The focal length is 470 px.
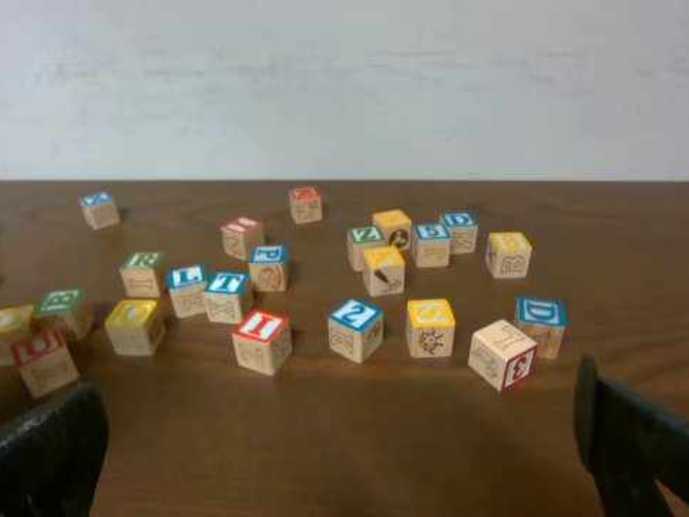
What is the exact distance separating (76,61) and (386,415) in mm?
561

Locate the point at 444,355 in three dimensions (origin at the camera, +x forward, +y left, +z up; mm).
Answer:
(330, -70, -68)

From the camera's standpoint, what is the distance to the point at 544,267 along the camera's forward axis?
0.421m

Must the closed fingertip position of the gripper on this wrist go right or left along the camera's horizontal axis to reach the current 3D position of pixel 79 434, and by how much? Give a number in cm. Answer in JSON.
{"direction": "left", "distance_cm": 4.6}

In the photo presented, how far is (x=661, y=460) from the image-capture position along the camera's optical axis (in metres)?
0.074

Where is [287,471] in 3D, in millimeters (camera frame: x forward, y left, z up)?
(259, 32, -119)

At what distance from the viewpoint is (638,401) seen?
0.081m

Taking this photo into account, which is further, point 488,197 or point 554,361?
point 488,197

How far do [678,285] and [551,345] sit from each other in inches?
6.25

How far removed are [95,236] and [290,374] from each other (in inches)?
12.49

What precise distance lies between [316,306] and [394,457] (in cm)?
15.0

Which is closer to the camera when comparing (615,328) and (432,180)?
(615,328)

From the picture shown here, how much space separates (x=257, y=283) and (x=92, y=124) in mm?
378

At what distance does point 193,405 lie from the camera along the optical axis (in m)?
0.302

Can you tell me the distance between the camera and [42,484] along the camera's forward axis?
0.239 ft

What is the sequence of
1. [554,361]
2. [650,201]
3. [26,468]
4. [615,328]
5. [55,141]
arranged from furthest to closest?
[55,141] → [650,201] → [615,328] → [554,361] → [26,468]

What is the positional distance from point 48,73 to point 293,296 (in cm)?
45.4

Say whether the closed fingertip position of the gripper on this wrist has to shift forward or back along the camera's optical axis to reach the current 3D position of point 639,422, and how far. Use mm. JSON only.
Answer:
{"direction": "back", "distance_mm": 17}

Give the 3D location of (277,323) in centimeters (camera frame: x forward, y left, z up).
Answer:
(31.9, 4.6, -4.5)

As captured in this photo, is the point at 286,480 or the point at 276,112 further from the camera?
the point at 276,112

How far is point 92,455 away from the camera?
8.7cm

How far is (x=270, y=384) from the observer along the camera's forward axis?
315 millimetres

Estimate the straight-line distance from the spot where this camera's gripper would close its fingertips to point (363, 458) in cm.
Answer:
18.7

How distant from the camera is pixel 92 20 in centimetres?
53.6

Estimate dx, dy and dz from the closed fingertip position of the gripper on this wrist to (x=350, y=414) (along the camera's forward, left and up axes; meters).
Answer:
(0.196, -0.006, -0.063)

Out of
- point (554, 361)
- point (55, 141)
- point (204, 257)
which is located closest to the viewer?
point (554, 361)

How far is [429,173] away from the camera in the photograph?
1.973 ft
